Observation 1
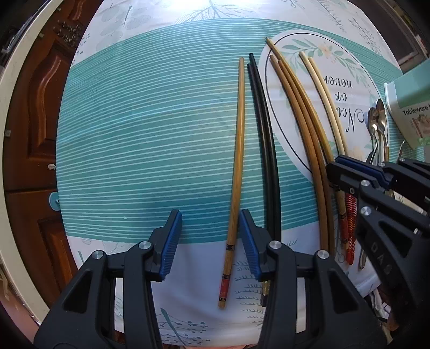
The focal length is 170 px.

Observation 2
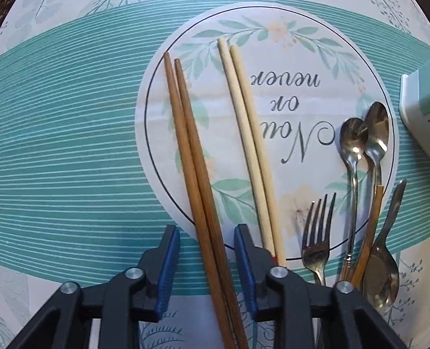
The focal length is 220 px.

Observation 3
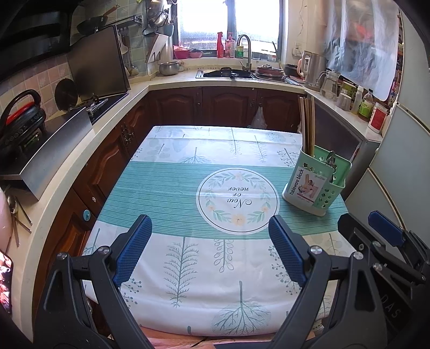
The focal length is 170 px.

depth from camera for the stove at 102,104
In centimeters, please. 63.9
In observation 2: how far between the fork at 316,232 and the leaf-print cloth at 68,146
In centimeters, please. 16.6
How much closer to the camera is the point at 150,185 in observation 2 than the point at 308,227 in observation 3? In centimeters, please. 18.8
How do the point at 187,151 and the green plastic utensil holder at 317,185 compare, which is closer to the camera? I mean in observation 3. green plastic utensil holder at 317,185
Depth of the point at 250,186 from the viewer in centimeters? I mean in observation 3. 40.5
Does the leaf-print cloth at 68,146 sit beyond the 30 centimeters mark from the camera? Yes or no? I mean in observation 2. no
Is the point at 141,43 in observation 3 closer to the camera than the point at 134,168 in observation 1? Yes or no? no
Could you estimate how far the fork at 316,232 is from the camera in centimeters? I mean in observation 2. 12.1
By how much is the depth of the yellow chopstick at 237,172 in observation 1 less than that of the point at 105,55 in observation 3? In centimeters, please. 46.9
